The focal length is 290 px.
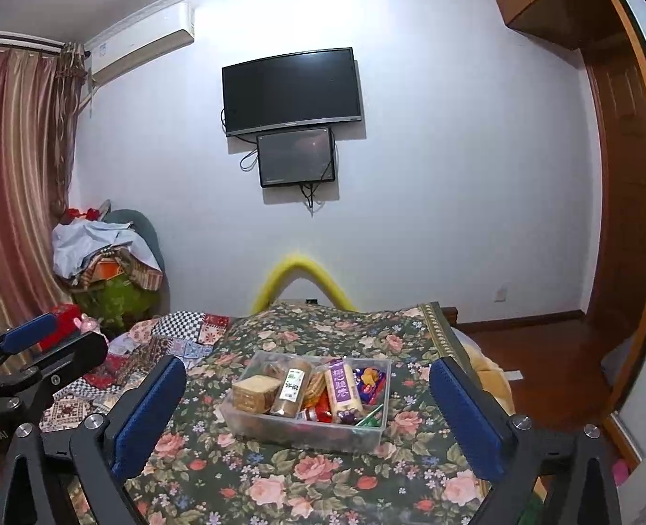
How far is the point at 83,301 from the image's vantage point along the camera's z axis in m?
1.262

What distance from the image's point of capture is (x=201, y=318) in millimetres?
1061

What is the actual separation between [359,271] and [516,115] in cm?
138.2

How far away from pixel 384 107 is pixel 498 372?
1.368m

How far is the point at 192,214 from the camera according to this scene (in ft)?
5.225

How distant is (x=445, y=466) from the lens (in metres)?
0.302

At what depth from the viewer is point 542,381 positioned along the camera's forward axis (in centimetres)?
112.1

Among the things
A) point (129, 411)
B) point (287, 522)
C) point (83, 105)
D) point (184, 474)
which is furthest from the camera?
point (83, 105)

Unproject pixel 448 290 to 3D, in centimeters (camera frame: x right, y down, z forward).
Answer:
(74.5, 15.9, 161.5)

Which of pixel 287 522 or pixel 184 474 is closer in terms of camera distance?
pixel 287 522

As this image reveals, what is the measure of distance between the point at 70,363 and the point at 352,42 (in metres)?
1.758

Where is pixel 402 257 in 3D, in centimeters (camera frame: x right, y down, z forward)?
(44.1, -3.2, 158.1)

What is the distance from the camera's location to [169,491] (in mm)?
280

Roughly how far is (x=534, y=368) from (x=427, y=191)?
1163mm

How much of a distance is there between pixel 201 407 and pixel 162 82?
1.873 metres

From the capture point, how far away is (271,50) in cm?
131.6

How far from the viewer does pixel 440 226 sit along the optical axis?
4.982 feet

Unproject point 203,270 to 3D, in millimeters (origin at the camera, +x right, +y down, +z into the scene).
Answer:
(-725, 46, 1678)

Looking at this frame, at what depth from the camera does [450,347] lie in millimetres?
593

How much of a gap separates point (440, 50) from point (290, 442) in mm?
1863

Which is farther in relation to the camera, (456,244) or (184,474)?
(456,244)

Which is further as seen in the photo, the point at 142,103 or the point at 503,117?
the point at 142,103

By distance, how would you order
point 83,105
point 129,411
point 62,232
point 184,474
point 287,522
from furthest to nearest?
1. point 83,105
2. point 62,232
3. point 184,474
4. point 287,522
5. point 129,411
